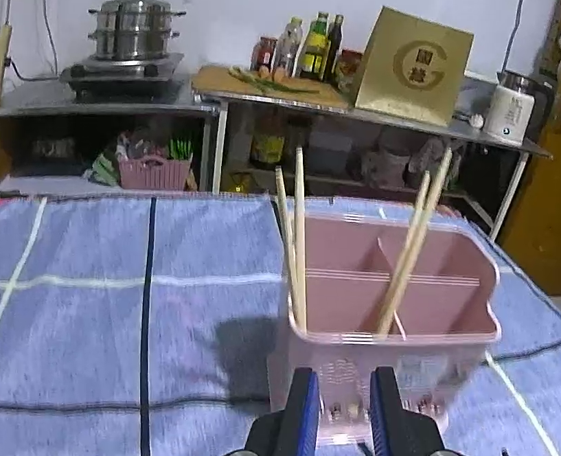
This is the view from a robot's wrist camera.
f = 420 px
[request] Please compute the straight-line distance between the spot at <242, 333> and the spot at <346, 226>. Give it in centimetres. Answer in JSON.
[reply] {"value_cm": 14.6}
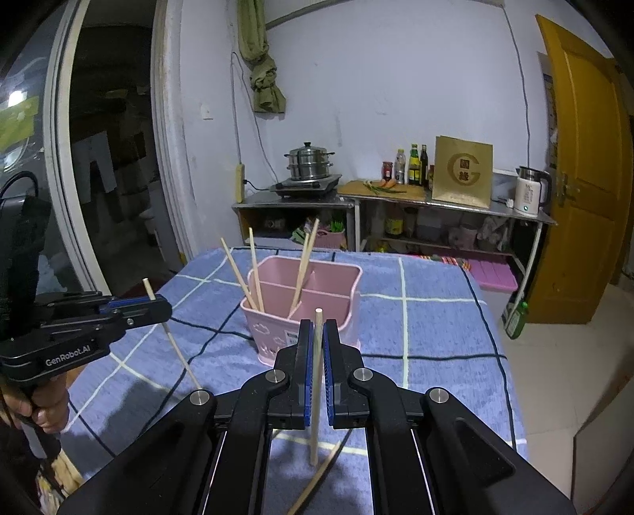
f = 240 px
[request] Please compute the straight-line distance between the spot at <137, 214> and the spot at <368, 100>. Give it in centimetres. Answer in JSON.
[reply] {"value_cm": 323.9}
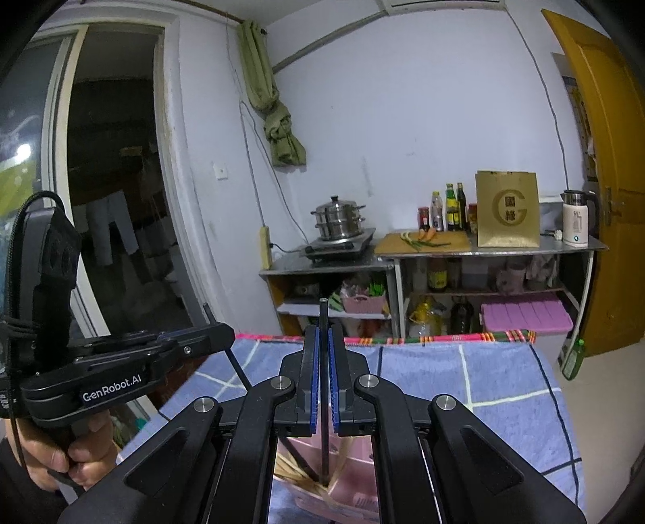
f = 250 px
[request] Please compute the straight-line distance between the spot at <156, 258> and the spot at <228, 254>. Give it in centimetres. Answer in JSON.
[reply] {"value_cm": 241.6}
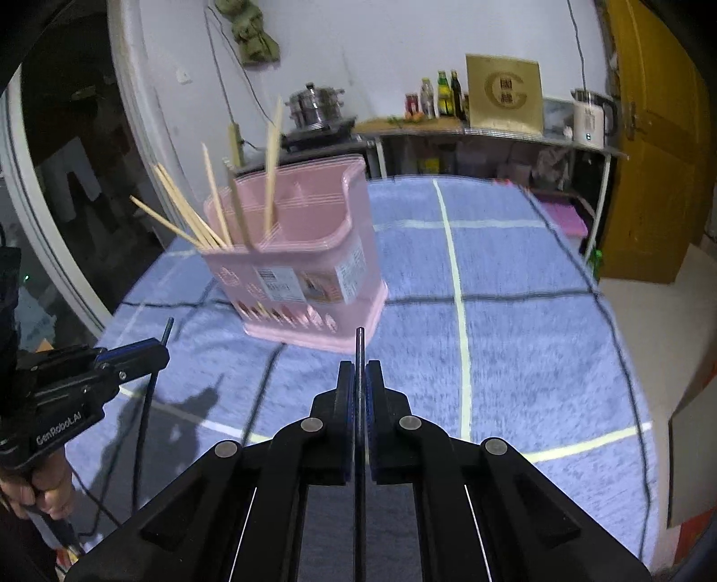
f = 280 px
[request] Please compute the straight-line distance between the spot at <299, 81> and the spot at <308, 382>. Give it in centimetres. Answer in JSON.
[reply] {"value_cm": 167.5}
